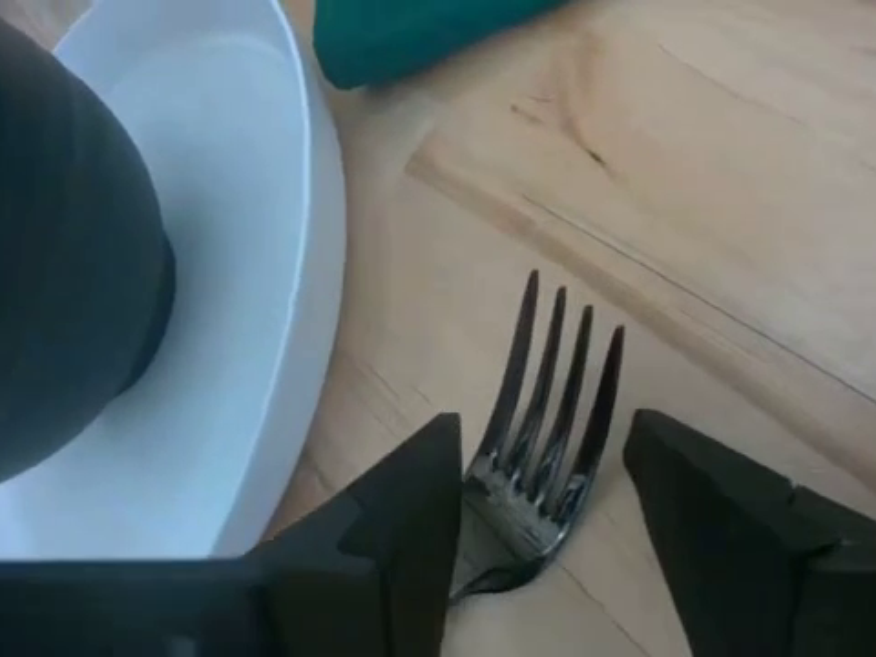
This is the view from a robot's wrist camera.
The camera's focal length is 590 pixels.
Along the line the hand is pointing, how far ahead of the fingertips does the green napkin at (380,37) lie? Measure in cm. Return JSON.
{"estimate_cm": 7.0}
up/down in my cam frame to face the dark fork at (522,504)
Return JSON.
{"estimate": "down"}
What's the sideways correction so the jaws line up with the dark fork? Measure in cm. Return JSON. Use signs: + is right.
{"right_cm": -0.5}
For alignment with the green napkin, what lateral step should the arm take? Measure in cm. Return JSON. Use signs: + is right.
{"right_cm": -4.0}
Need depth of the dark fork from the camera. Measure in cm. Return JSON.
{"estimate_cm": 11.3}
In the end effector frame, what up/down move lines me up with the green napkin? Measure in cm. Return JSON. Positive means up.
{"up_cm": 7.3}
